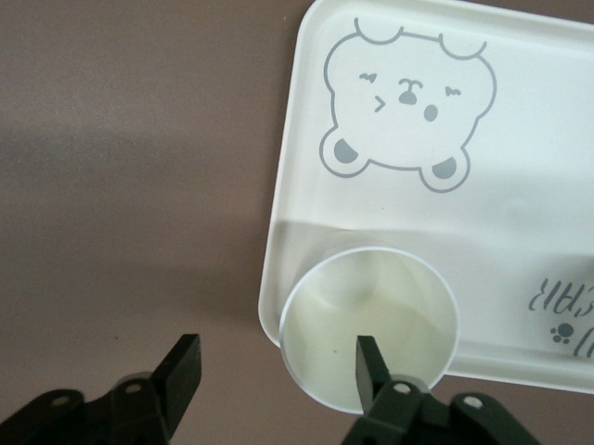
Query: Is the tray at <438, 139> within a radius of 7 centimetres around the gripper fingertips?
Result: no
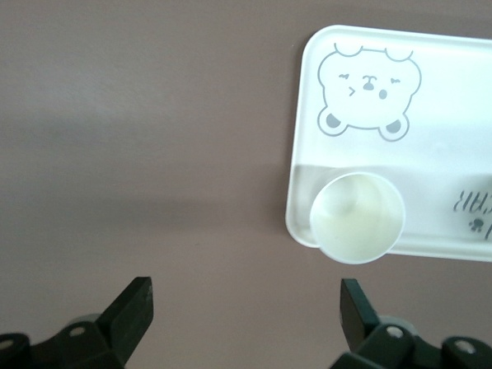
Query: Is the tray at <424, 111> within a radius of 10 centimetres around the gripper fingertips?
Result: no
